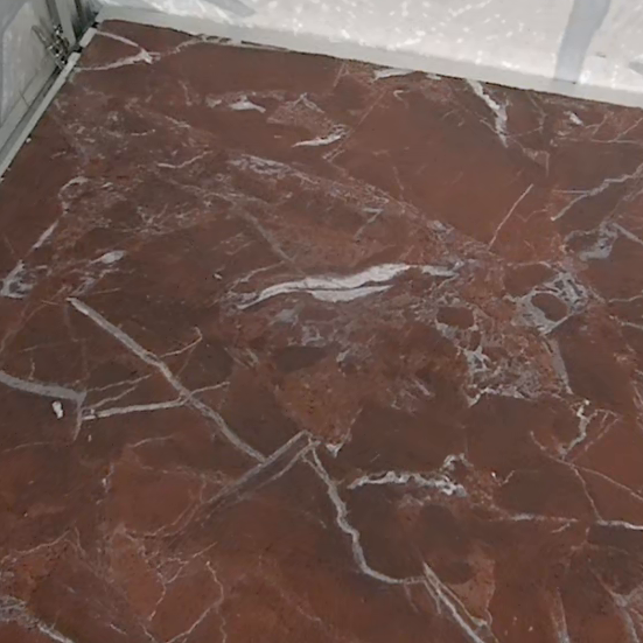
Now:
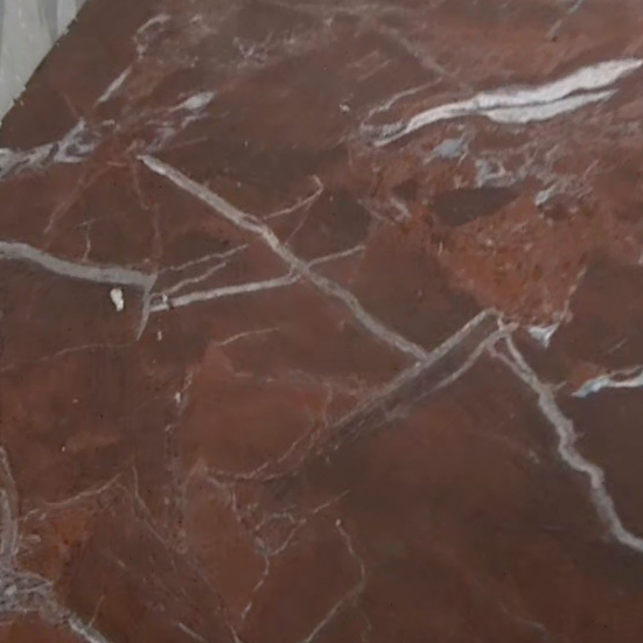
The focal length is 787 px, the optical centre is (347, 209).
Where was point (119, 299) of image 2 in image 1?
[59, 409]
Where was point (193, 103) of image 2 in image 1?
[108, 258]
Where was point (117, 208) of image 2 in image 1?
[53, 339]
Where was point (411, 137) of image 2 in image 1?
[261, 304]
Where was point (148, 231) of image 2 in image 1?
[78, 359]
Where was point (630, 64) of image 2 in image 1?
[402, 267]
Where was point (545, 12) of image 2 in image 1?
[354, 219]
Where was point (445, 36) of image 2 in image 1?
[288, 228]
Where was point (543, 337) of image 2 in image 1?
[333, 451]
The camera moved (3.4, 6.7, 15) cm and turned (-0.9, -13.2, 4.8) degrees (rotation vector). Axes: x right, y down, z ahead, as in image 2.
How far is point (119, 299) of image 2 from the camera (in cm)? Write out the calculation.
Same point in image 1: (59, 409)
Lens distortion: small, but non-square pixels can throw off triangulation
Depth by eye ≈ 26.3 cm
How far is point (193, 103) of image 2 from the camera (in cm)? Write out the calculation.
Same point in image 1: (108, 258)
Lens distortion: small, but non-square pixels can throw off triangulation
Depth by eye ≈ 31.9 cm
